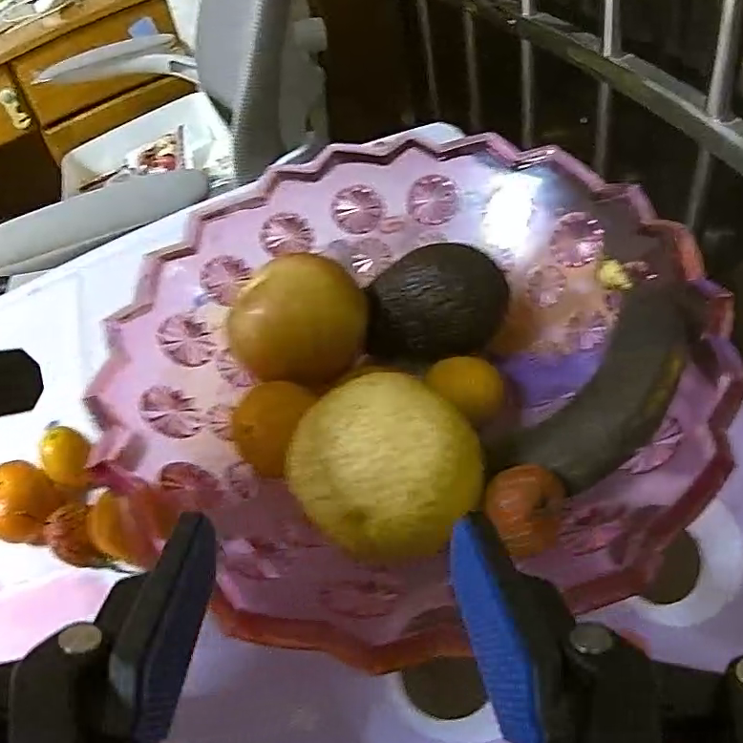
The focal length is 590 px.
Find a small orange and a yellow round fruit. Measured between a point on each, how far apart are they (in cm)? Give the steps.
Small orange: pixel (269, 411), depth: about 23.5 cm
Yellow round fruit: pixel (386, 463), depth: about 17.3 cm
Gap across the image: about 4.3 cm
Depth gap = 23.5 - 17.3 = 6.2 cm
Straight-line distance = sqrt(gap across the image^2 + depth gap^2) = sqrt(4.3^2 + 6.2^2) = 7.5 cm
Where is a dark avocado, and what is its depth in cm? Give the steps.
Location: (438, 304)
Opposite edges: (437, 244), (439, 359)
Apparent size = sqrt((439 - 437)^2 + (359 - 244)^2) = 115 px
Real size: about 5.5 cm
Depth = focal length * real size / apparent size = 590 * 5.5 / 115 = 28.2 cm
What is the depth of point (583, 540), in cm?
18.0
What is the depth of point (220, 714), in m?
0.210
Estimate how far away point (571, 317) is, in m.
0.278
